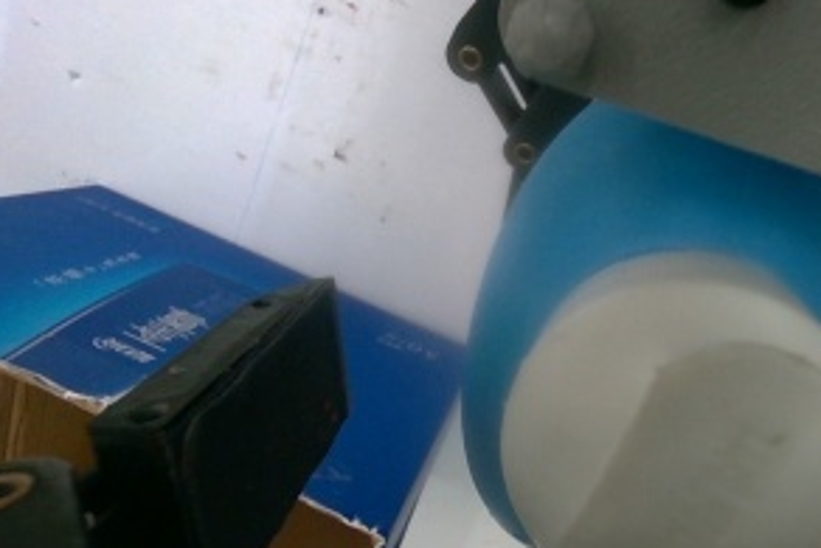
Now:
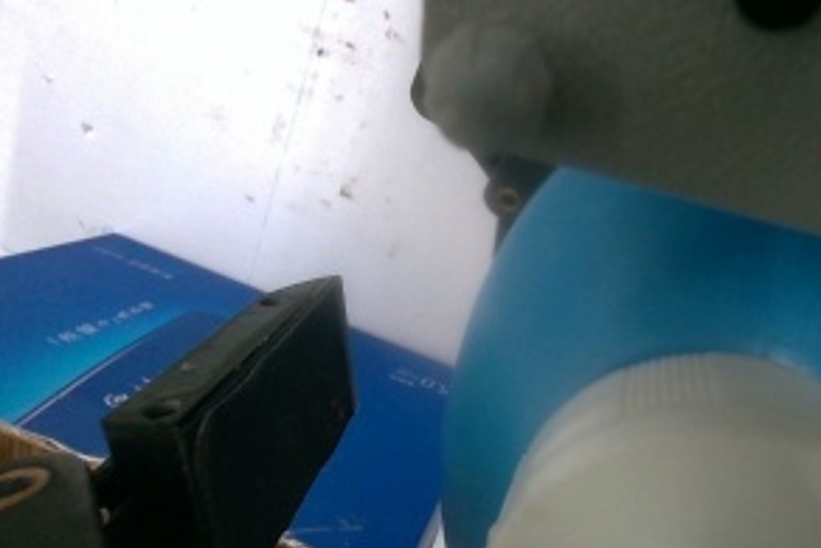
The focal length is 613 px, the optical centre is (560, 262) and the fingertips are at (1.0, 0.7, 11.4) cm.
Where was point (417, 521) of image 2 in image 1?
[408, 471]
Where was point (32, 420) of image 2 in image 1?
[21, 355]
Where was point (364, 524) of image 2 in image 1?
[353, 474]
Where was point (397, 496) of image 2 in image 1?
[388, 449]
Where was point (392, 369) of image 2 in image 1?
[379, 333]
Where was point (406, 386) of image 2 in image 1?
[392, 349]
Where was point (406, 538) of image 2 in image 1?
[395, 489]
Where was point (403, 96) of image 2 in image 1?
[403, 61]
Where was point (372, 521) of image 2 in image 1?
[362, 471]
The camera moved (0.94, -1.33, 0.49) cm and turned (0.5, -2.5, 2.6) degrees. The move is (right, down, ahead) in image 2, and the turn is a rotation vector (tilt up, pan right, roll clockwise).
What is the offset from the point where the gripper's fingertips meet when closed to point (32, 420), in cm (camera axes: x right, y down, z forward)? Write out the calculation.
In image 1: (21, 355)
Lens distortion: small
Corrected for the turn = (21, 355) rotated by (-0.5, 2.5, -2.6) degrees = (71, 380)
Parallax in y = 380 - 420 = -40 px
Pixels from centre = 380 - 262 = 118 px
Depth = (focal length * move down - pixels from centre * move ahead) / parallax = (613 * (-1.33) - 118 * 0.49) / (-40) = (-815.29 - 57.82) / (-40) = -873.11 / (-40) = 21.8 cm
Right of the camera: about -19.0 cm
Down from the camera: about 5.7 cm
Offset = (right, down, depth) - fingertips = (-19.0, 5.7, 21.8) - (1.0, 0.7, 11.4) = (-20.0, 5.0, 10.4) cm
Is that point where the fingertips would close? no
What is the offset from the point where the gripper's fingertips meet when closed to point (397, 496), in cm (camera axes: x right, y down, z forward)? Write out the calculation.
In image 1: (388, 449)
Lens distortion: small
Corrected for the turn = (388, 449) rotated by (-0.5, 2.5, -2.6) degrees = (425, 460)
Parallax in y = 460 - 496 = -36 px
Pixels from centre = 460 - 262 = 198 px
Depth = (focal length * move down - pixels from centre * move ahead) / parallax = (613 * (-1.33) - 198 * 0.49) / (-36) = (-815.29 - 97.02) / (-36) = -912.31 / (-36) = 25.3 cm
Right of the camera = (x - centre x) * depth / focal length = (397 - 560) * 25.3 / 613 = -6.7 cm
Down from the camera = (y - centre y) * depth / focal length = (496 - 262) * 25.3 / 613 = 9.7 cm
Offset = (right, down, depth) - fingertips = (-6.7, 9.7, 25.3) - (1.0, 0.7, 11.4) = (-7.7, 9.0, 13.9) cm
Is that point where the fingertips would close? no
